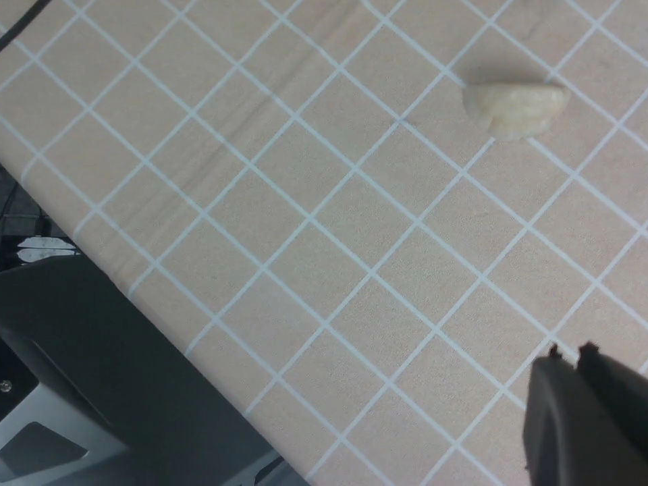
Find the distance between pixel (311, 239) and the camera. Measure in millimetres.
Around 360 millimetres
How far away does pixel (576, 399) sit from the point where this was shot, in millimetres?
Around 93 millimetres
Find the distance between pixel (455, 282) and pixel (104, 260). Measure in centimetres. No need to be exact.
Around 21 centimetres
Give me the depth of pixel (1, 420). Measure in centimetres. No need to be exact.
Around 36 centimetres
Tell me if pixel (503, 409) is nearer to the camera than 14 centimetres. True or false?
False
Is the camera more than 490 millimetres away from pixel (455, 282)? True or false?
False
